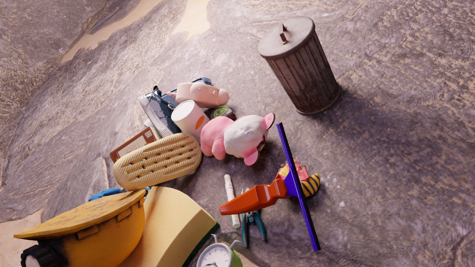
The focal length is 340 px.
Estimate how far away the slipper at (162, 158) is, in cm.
86.6
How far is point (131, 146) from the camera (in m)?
0.941
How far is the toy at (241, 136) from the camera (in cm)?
84.9
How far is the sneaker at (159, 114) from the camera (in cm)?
101.1
